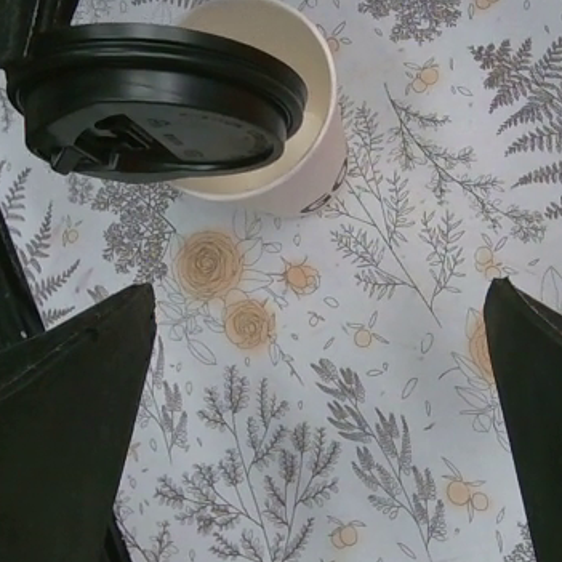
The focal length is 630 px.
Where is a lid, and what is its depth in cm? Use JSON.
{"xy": [127, 103], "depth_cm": 15.8}
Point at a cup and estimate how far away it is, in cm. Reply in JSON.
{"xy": [295, 186], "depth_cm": 27.0}
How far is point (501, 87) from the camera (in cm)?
34.5
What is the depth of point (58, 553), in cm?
9.7
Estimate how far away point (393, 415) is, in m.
0.325
